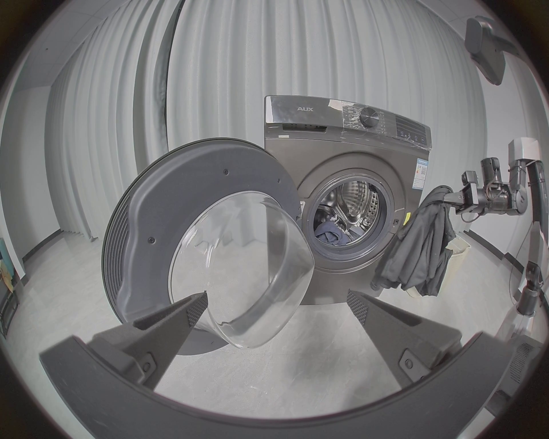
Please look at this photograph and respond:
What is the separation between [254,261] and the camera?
0.316 metres

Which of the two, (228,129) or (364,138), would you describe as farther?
(228,129)

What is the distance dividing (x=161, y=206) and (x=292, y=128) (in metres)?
0.373

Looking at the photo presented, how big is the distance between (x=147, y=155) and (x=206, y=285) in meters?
1.132

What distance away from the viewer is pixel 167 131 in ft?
2.513

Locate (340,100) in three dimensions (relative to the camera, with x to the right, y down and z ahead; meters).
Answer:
(0.190, -0.339, 0.333)

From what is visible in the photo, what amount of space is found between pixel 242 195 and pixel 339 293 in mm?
664

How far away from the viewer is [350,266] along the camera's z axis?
0.563 m

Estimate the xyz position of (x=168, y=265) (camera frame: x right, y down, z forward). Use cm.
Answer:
(-13.4, 6.0, 16.0)

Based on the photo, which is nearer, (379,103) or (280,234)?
(280,234)

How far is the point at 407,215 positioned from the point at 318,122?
48.1 centimetres

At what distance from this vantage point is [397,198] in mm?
442

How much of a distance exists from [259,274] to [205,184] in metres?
0.255

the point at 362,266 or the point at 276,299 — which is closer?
the point at 276,299

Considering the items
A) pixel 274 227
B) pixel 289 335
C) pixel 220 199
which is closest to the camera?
pixel 220 199

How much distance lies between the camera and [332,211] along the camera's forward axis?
789 mm

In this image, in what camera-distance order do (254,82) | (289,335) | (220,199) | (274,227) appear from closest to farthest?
(220,199)
(274,227)
(289,335)
(254,82)

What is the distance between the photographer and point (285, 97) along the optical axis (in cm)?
33.6

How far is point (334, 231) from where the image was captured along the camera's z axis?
619 millimetres

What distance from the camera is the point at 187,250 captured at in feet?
0.575

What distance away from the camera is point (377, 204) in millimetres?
527

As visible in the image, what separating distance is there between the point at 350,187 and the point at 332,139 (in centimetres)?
43.6

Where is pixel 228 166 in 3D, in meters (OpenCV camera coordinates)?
(-0.065, -0.074, 0.200)
